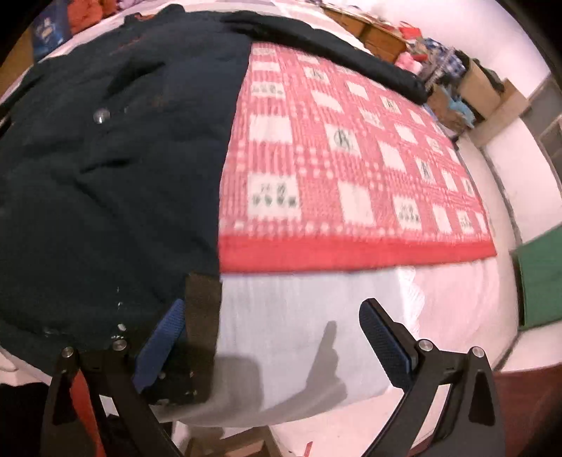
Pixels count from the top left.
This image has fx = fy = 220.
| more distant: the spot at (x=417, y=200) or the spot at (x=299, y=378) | The spot at (x=417, y=200) |
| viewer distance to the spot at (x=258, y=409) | 3.8 in |
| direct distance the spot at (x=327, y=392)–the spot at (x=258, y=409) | 1.8 in |
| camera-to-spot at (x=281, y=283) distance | 5.0 in |
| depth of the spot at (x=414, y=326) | 5.6 in |
